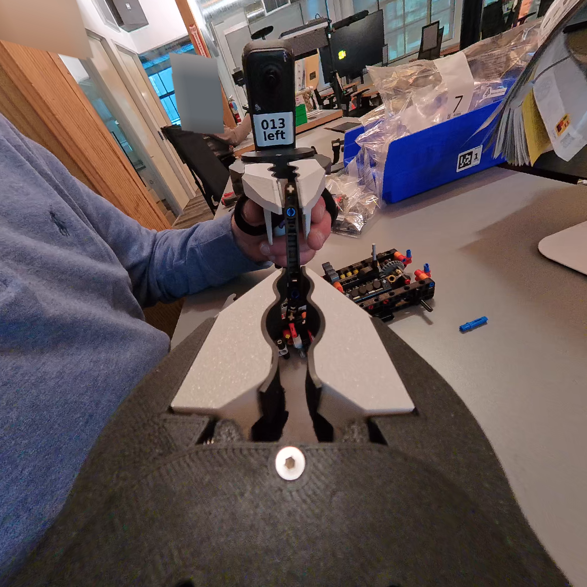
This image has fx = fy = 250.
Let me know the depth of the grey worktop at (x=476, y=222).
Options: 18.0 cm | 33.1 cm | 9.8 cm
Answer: 33.1 cm
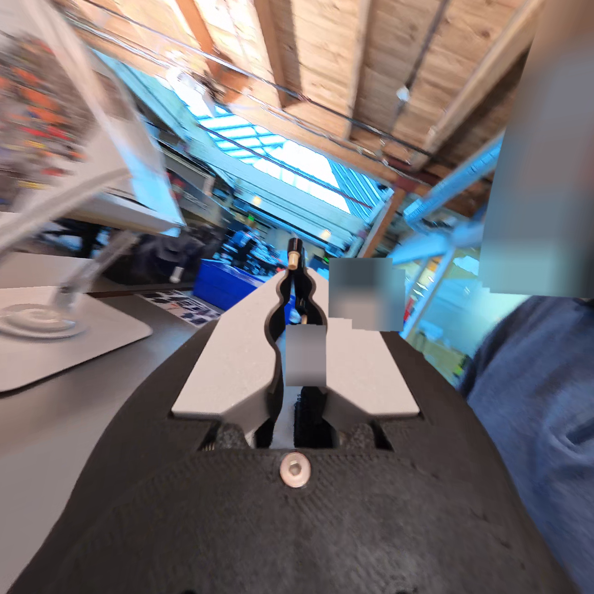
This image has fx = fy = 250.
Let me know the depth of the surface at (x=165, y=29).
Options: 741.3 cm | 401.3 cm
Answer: 401.3 cm
